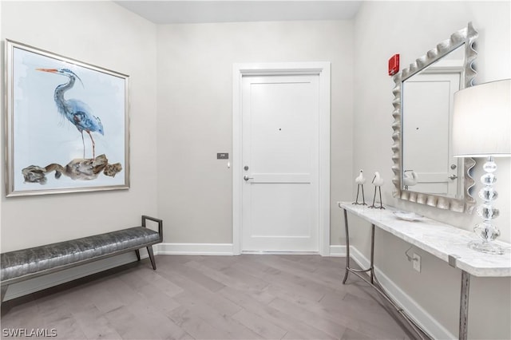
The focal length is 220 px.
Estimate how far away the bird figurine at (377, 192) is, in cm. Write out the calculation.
Opposite edges: (378, 171), (375, 208)
Physical size ≈ 30.0 cm
Apparent size = sqrt((378 - 375)^2 + (208 - 171)^2) = 37 px
Distance from the camera = focal length * physical size / apparent size = 220 * 30.0 / 37 = 178.4 cm
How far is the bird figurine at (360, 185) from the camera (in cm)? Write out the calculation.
Opposite edges: (363, 170), (359, 204)
Physical size ≈ 30.3 cm
Apparent size = sqrt((363 - 359)^2 + (204 - 170)^2) = 34 px
Distance from the camera = focal length * physical size / apparent size = 220 * 30.3 / 34 = 196.1 cm
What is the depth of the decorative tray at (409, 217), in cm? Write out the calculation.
Opposite edges: (394, 215), (422, 218)
Physical size ≈ 19.1 cm
Apparent size = sqrt((422 - 394)^2 + (218 - 215)^2) = 28 px
Distance from the camera = focal length * physical size / apparent size = 220 * 19.1 / 28 = 150.1 cm
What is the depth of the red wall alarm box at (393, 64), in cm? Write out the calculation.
Opposite edges: (394, 54), (393, 75)
Physical size ≈ 16.8 cm
Apparent size = sqrt((394 - 393)^2 + (75 - 54)^2) = 21 px
Distance from the camera = focal length * physical size / apparent size = 220 * 16.8 / 21 = 176.0 cm
